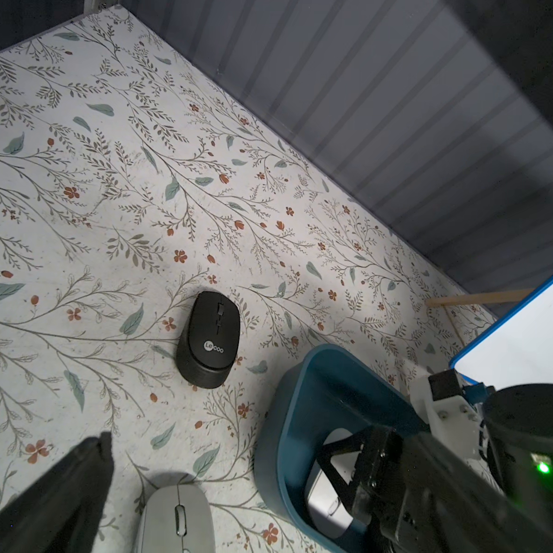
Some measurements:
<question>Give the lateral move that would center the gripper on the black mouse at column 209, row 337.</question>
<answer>Left 4.4 cm.</answer>
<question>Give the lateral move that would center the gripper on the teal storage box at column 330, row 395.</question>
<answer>Right 9.5 cm.</answer>
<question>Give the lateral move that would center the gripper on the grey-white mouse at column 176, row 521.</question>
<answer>Left 5.9 cm.</answer>
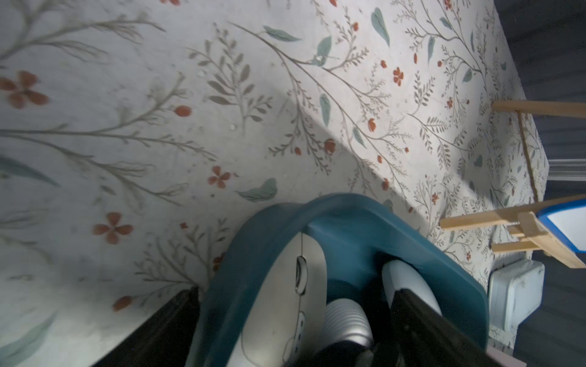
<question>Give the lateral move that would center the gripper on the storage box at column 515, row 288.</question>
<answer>Right 36.4 cm.</answer>
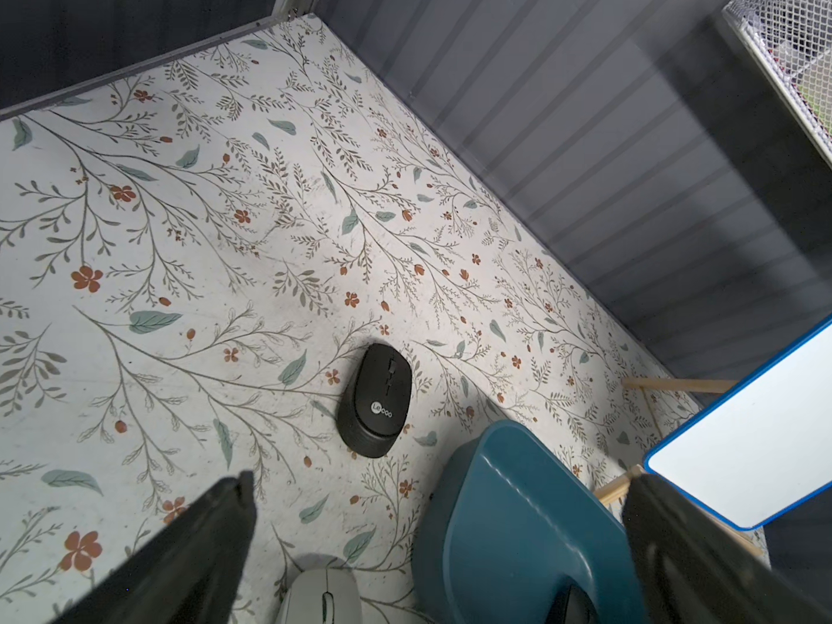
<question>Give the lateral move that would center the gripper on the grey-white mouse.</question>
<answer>Left 7.4 cm.</answer>
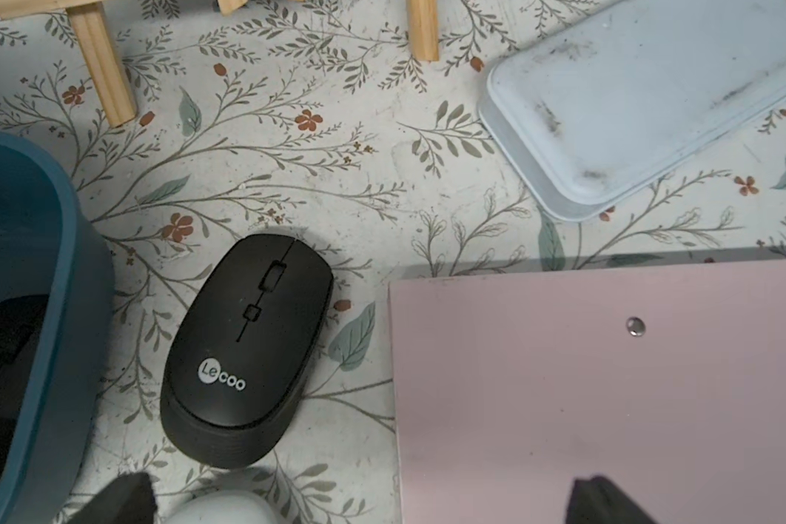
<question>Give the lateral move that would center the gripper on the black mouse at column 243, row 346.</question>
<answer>Left 5.4 cm.</answer>
